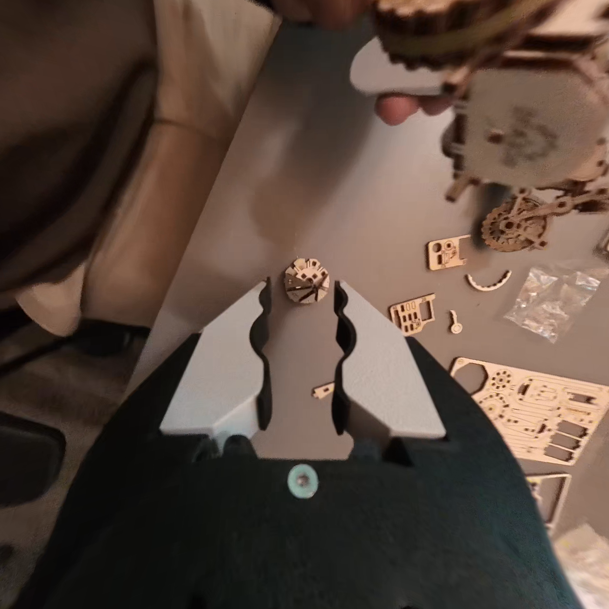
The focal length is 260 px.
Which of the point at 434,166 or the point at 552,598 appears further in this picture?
the point at 434,166

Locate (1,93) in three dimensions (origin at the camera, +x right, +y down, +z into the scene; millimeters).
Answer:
(-155, -108, 131)

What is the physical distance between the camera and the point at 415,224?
0.19 metres

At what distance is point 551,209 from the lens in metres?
0.16

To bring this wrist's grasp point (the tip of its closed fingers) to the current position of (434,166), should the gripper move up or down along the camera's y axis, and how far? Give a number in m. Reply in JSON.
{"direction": "up", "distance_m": 0.083}

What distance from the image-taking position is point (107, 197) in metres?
0.22

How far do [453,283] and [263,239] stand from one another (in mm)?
153

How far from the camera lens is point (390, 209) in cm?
18.6

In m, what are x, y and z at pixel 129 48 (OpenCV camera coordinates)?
(-0.117, -0.172, 0.171)

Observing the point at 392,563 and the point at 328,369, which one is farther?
the point at 328,369

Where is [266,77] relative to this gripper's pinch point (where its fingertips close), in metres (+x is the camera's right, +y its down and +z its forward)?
(-0.024, -0.129, 0.009)

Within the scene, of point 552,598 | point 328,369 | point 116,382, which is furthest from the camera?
point 116,382

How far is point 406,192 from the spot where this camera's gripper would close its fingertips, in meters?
0.10

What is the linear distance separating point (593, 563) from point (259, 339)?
1.667ft

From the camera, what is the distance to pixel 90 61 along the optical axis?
15.6 cm

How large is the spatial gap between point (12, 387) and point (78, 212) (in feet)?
4.16

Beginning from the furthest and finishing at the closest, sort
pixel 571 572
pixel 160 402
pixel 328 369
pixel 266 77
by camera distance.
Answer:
pixel 571 572, pixel 328 369, pixel 266 77, pixel 160 402

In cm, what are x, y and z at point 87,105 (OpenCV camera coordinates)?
(-13.8, -12.7, 16.2)

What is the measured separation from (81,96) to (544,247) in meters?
0.31

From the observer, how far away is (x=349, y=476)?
0.05 m

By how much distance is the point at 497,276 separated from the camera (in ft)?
0.67

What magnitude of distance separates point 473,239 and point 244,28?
26.8 centimetres

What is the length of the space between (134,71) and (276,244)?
0.16m

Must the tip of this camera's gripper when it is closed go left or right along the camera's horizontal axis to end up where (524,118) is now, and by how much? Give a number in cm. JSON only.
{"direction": "right", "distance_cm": 4.1}

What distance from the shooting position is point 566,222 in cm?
19.7

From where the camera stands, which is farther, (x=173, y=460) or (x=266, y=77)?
(x=266, y=77)

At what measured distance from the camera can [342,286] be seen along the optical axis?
12.3 cm
